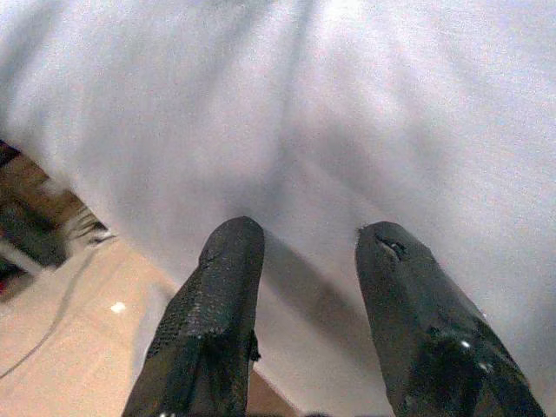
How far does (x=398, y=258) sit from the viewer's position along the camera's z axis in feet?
0.254

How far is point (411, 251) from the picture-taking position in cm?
7.7

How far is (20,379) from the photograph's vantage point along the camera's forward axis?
3.509ft
